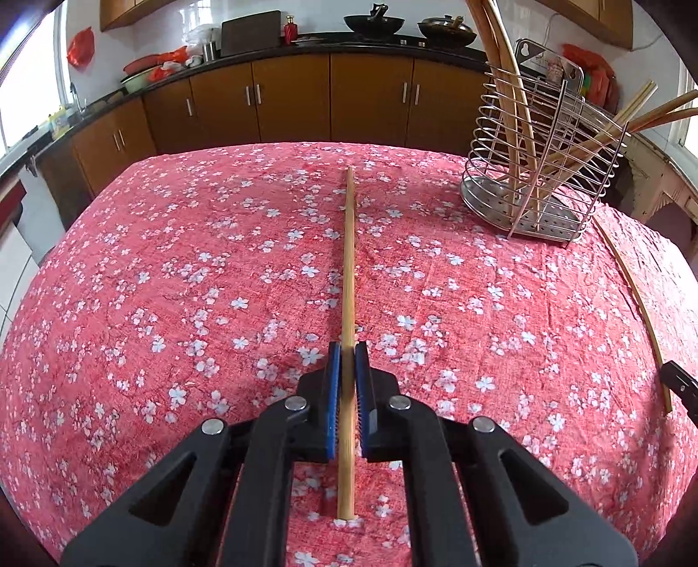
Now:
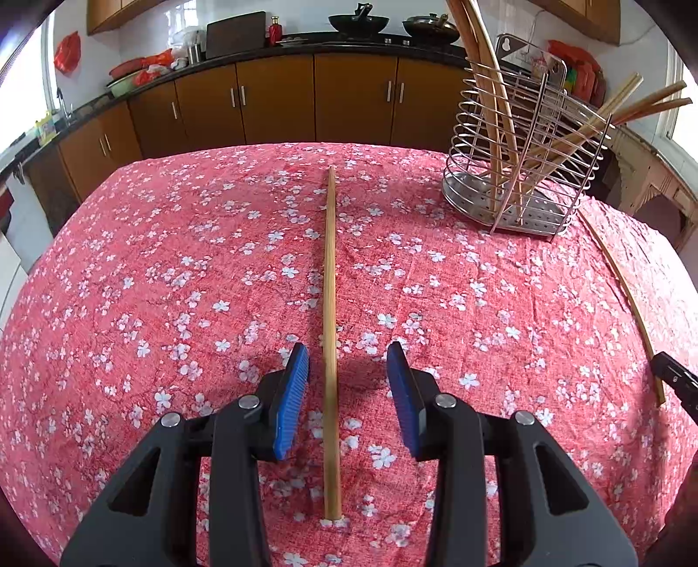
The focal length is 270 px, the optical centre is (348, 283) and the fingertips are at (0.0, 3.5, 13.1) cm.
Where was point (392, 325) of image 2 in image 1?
[412, 327]
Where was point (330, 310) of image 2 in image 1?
[348, 310]
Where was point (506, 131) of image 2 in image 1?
[524, 137]
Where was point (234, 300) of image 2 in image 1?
[253, 297]
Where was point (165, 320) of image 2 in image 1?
[182, 316]
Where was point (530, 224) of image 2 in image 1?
[546, 230]
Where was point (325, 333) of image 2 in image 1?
[343, 333]
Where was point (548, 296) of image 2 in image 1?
[563, 302]
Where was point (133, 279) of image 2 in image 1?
[148, 273]
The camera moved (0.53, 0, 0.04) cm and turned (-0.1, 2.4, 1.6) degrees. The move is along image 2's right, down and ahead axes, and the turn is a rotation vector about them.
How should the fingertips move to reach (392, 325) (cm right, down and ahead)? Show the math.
In image 1: (412, 327)
Lens distortion: small
Without the rotation = (412, 327) rotated by (0.1, -2.4, -1.6) degrees = (401, 324)
Disparity in x = 401 - 392 = 9 px, too small to triangulate
Depth ≈ 14.3 cm
Right of the camera = (x - centre x) * depth / focal length = (392 - 348) * 14.3 / 270 = 2.3 cm
Down from the camera = (y - centre y) * depth / focal length = (325 - 283) * 14.3 / 270 = 2.2 cm
Offset = (right, down, depth) - fingertips = (2.3, 2.2, 14.3) - (0.0, 3.5, 13.1) = (2.3, -1.3, 1.2) cm
Between the fingers? no
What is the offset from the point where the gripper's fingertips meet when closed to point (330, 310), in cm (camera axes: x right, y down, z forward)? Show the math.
In image 1: (348, 310)
Lens distortion: small
Without the rotation = (348, 310) rotated by (0.1, -2.4, -1.6) degrees = (337, 310)
Disparity in x = 337 - 330 = 7 px, too small to triangulate
Depth ≈ 14.4 cm
Right of the camera = (x - centre x) * depth / focal length = (330 - 348) * 14.4 / 270 = -1.0 cm
Down from the camera = (y - centre y) * depth / focal length = (310 - 283) * 14.4 / 270 = 1.4 cm
Offset = (right, down, depth) - fingertips = (-1.0, 1.4, 14.4) - (0.0, 3.5, 13.1) = (-1.0, -2.1, 1.3) cm
Between the fingers? no
